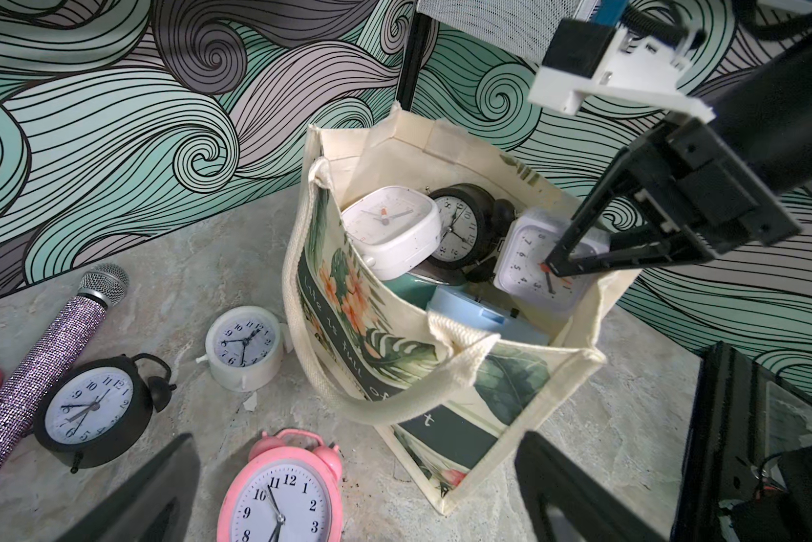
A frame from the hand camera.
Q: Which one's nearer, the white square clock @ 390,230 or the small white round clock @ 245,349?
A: The white square clock
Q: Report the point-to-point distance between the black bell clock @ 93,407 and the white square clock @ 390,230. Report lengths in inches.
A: 13.0 in
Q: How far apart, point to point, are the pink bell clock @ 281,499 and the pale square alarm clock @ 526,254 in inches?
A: 11.8 in
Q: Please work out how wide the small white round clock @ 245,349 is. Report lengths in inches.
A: 3.6 in
